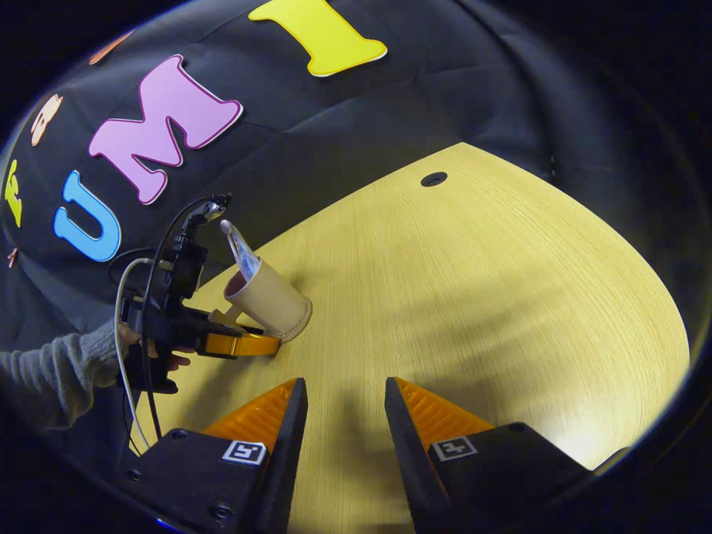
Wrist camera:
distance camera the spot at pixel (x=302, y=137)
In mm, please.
It's 437 mm away.

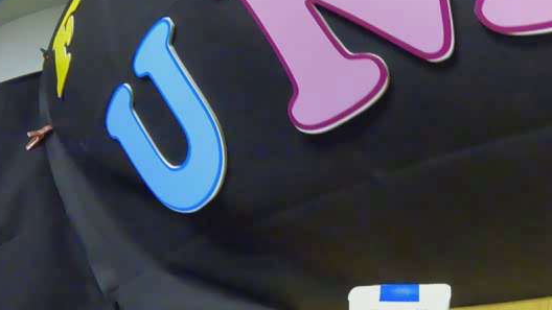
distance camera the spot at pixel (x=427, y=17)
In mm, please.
It's 246 mm away.

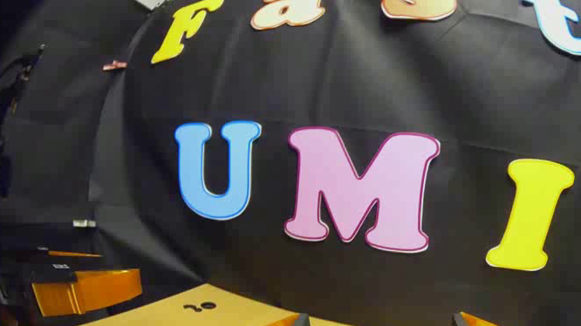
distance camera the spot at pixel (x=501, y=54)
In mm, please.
It's 487 mm away.

